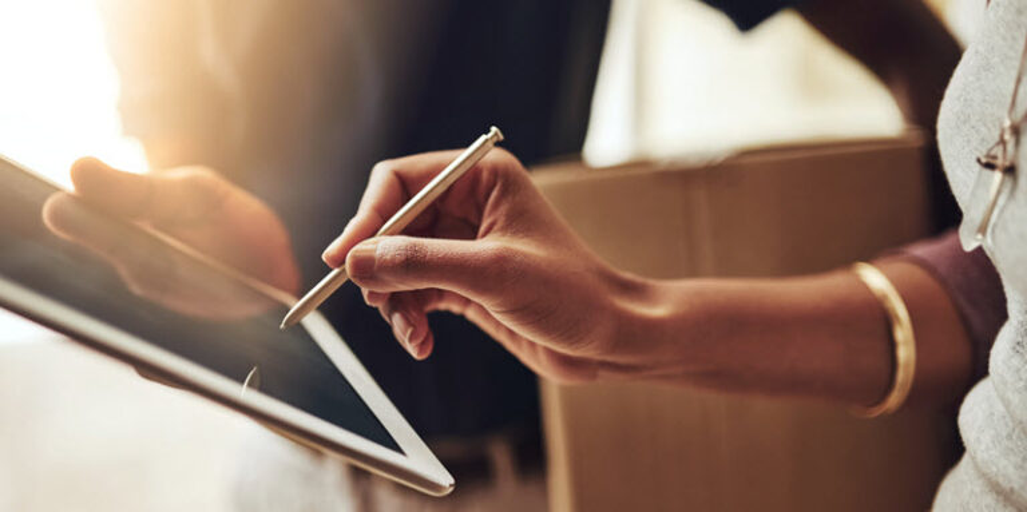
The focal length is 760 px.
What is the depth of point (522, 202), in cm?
29.0
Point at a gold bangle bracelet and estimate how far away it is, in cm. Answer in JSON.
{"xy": [897, 338], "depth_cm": 34.3}
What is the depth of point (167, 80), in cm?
41.4
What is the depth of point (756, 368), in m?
0.35
